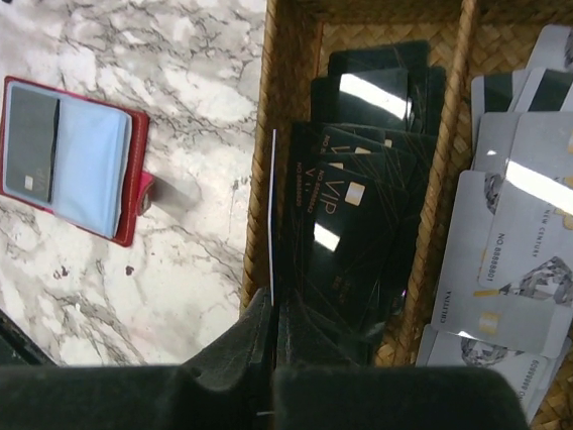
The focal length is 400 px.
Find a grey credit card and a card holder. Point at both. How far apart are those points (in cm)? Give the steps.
Grey credit card: pixel (34, 111), depth ≈ 31.9 cm
Card holder: pixel (99, 187), depth ≈ 29.6 cm
Difference across the image ≈ 9.2 cm
Depth difference = 31.9 - 29.6 = 2.3 cm
Distance = √(difference across the image² + depth difference²) = √(9.2² + 2.3²) = 9.5 cm
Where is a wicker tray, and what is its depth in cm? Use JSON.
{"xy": [469, 29], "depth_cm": 14.4}
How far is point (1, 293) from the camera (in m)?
0.39
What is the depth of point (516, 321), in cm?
19.6
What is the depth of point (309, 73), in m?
0.22
